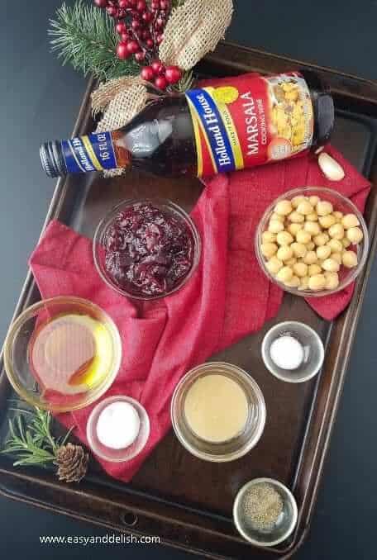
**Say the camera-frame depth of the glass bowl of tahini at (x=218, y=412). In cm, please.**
Roughly 71.7 cm.

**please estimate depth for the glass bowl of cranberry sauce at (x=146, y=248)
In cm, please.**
Its depth is about 70.1 cm.

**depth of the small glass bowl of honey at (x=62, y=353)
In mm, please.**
It's roughly 706 mm from the lens.

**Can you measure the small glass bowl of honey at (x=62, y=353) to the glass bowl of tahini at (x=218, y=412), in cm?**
That's roughly 13.9 cm.

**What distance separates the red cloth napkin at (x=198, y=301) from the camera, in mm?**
The red cloth napkin at (x=198, y=301) sits about 722 mm away.

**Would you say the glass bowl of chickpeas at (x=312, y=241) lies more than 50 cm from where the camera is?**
Yes.

